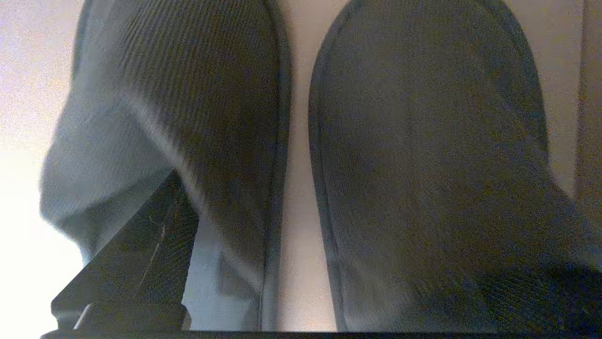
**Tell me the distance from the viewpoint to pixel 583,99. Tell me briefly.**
Pixel 583,99 has a depth from the camera of 0.131 m.

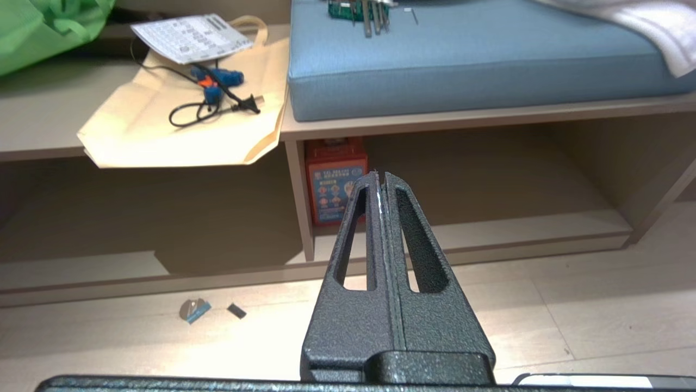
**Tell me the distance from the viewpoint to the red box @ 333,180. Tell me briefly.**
The red box @ 333,180 has a depth from the camera of 0.800 m.

